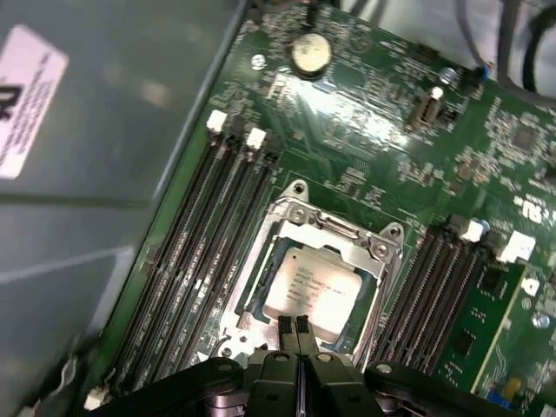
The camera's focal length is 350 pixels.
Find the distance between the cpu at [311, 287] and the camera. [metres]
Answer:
0.176
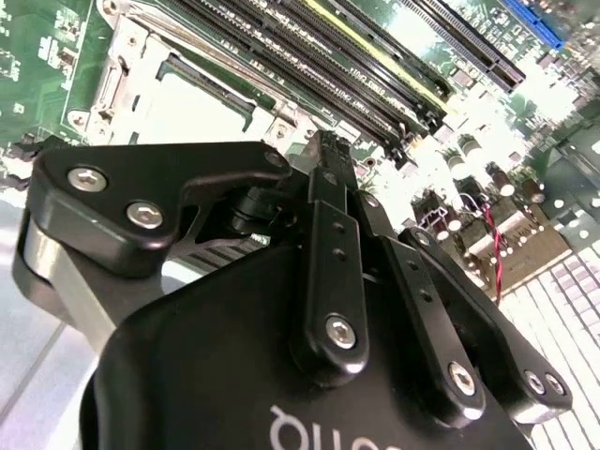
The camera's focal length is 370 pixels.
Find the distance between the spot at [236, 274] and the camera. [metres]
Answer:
0.079
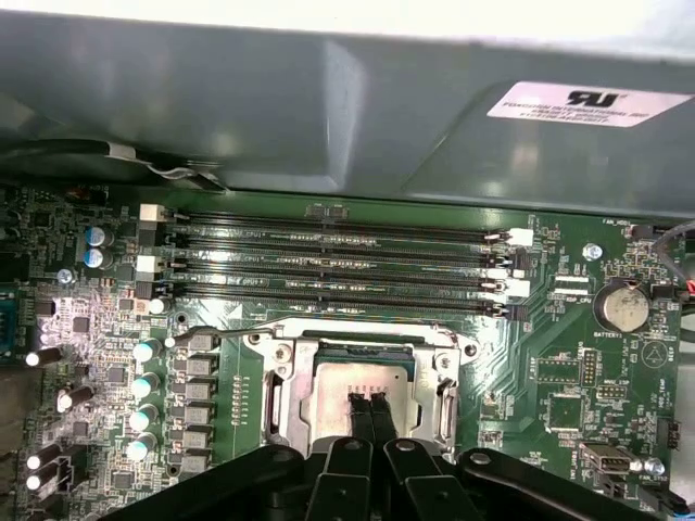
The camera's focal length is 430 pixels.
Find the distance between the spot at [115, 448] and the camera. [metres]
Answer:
0.188
